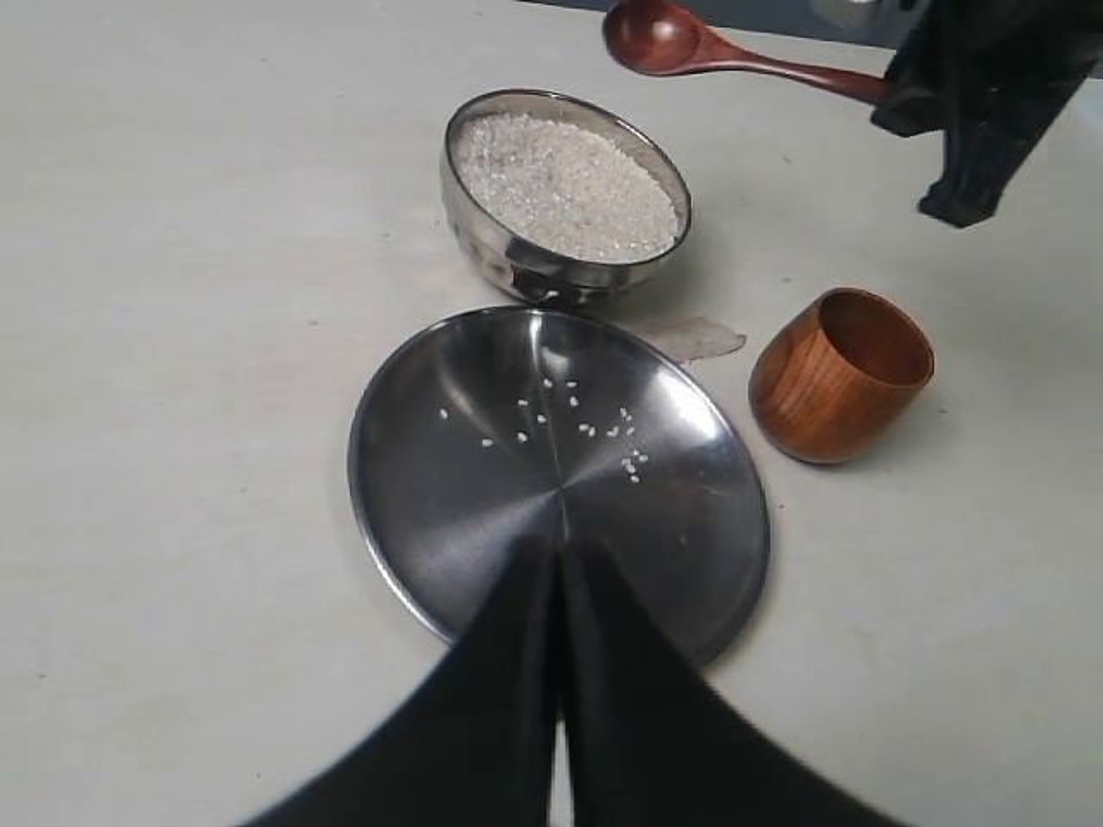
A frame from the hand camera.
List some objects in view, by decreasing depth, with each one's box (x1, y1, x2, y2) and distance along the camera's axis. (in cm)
silver metal bowl: [439, 90, 691, 308]; 42.1 cm
brown wooden cup: [750, 288, 934, 463]; 42.0 cm
silver metal bowl: [348, 307, 770, 665]; 40.9 cm

